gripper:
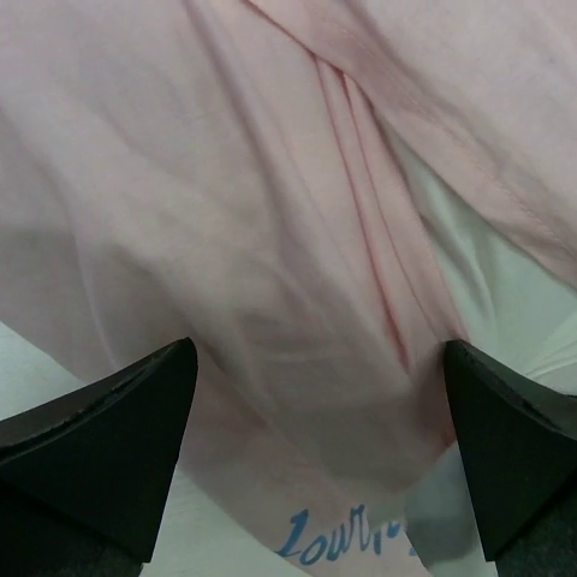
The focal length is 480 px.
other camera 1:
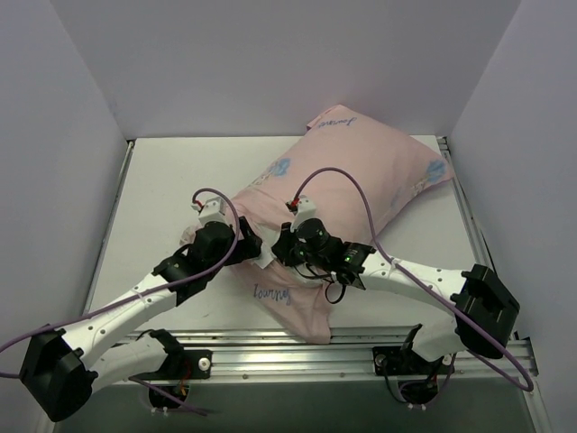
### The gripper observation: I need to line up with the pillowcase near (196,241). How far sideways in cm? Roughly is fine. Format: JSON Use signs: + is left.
{"left_cm": 4}

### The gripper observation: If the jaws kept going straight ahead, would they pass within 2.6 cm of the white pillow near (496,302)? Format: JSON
{"value": false}

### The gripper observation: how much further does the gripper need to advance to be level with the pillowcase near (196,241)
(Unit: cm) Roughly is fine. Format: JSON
{"value_cm": 2}

